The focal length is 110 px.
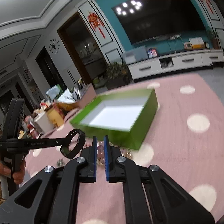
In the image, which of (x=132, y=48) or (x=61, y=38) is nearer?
(x=132, y=48)

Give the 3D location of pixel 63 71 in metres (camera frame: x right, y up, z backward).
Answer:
(-1.459, 1.263, -2.856)

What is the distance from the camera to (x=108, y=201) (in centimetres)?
15.8

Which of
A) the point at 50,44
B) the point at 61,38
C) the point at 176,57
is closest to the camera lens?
the point at 176,57

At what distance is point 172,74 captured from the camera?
1.60 m

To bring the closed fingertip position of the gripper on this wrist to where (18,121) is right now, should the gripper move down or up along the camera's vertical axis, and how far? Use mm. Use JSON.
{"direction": "up", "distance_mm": 20}

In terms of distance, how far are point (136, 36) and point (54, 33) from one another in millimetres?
2332

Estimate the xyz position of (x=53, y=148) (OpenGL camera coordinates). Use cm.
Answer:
(-25.7, -16.6, -40.1)

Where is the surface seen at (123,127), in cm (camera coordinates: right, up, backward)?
(3.7, -5.1, -35.0)

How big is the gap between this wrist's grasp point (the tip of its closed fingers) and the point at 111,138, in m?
0.15

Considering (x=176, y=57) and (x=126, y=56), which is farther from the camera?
(x=126, y=56)

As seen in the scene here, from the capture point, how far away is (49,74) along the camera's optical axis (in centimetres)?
342.1

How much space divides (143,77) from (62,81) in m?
2.74

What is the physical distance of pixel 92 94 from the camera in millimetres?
739

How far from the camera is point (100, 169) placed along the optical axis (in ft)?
0.79

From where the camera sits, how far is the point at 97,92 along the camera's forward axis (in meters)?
2.60

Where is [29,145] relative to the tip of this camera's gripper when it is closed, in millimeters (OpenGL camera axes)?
(-122, -20, 0)

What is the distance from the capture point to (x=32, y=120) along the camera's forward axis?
1.835 feet

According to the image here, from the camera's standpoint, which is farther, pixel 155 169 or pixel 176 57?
pixel 176 57

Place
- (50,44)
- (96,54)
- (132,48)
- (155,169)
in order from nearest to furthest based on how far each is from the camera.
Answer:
(155,169), (132,48), (50,44), (96,54)

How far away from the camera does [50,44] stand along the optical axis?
2353 millimetres

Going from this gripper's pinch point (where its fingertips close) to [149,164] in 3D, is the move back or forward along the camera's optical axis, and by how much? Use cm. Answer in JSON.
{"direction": "forward", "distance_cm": 7.3}

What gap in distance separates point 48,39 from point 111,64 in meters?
2.30

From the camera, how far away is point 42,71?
127.07 inches

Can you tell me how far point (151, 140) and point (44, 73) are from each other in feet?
14.18

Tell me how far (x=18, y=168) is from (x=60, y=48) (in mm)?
3216

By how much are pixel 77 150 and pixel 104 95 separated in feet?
1.07
